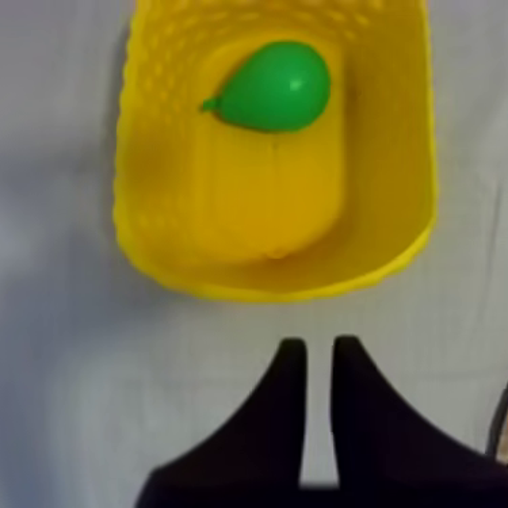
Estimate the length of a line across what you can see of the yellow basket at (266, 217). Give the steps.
Physical span ≈ 18.8 cm
Edges: (118, 149), (434, 149)
Span in the image = 434 − 118 = 316 px
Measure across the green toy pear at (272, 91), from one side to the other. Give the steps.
Physical span ≈ 6.3 cm
Edges: (243, 63), (306, 125)
Span in the image = √((306 − 243)² + (125 − 63)²) = 88 px
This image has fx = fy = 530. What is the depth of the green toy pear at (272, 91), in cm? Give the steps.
Distance = focal length × physical span / span in the image = 530 × 6.3 / 88 = 37.9 cm
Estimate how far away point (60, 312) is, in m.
0.393
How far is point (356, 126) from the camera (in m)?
0.398
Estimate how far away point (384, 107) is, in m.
0.359
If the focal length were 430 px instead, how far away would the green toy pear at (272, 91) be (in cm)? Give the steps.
Distance = focal length × physical span / span in the image = 430 × 6.3 / 88 = 30.8 cm
